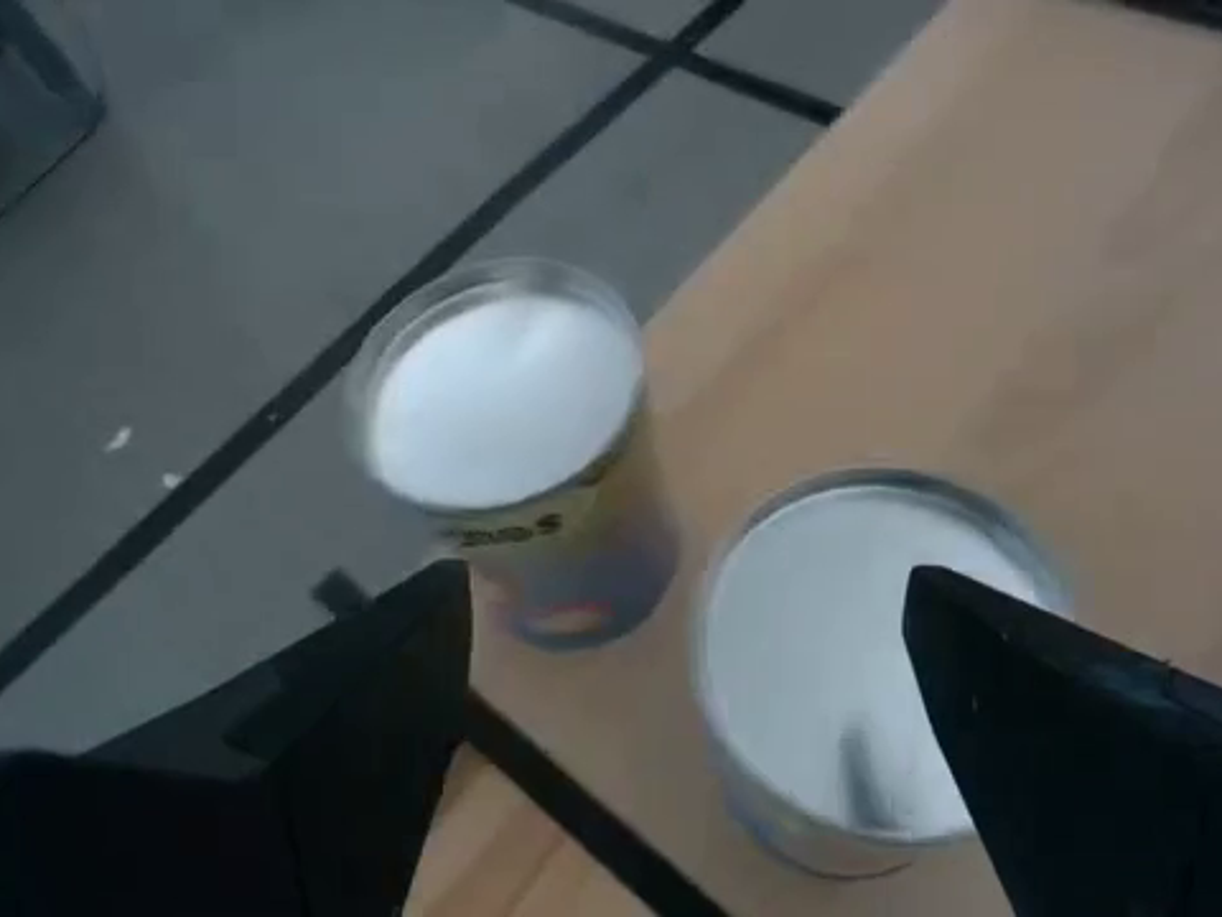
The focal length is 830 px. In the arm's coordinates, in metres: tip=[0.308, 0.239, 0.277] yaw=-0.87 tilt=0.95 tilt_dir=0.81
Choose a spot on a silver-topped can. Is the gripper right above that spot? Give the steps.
Silver-topped can: pixel (869, 650)
Where the gripper would land: (724, 702)
Error right in the image ≈ 0.026 m
Error up in the image ≈ 0.008 m
Image right, in the arm's axes = (cos(yaw), sin(yaw)) = (cos(-0.87), sin(-0.87)) = (0.645, -0.764)
Image up, in the arm's axes = (-sin(yaw), cos(yaw)) = (0.764, 0.645)
Move = error right × image right + error up × image up = 0.026 × (0.645, -0.764) + 0.008 × (0.764, 0.645) = (0.023, -0.015) m
Target = tip + move = (0.308, 0.239) + (0.023, -0.015) = (0.331, 0.224) m
Length of the move = √(0.023² + (-0.015)²) = 0.027 m
Lined up (within 0.02 m)? 0.027 ≥ 0.02, so no
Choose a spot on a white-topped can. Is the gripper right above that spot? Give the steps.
White-topped can: pixel (505, 408)
Where the gripper would land: (724, 702)
Error right in the image ≈ -0.043 m
Error up in the image ≈ 0.065 m
Image right, in the arm's axes = (cos(yaw), sin(yaw)) = (cos(-0.87), sin(-0.87)) = (0.645, -0.764)
Image up, in the arm's axes = (-sin(yaw), cos(yaw)) = (0.764, 0.645)
Move = error right × image right + error up × image up = -0.043 × (0.645, -0.764) + 0.065 × (0.764, 0.645) = (0.022, 0.075) m
Target = tip + move = (0.308, 0.239) + (0.022, 0.075) = (0.330, 0.314) m
Length of the move = √(0.022² + 0.075²) = 0.078 m
Lined up (within 0.02 m)? 0.078 ≥ 0.02, so no
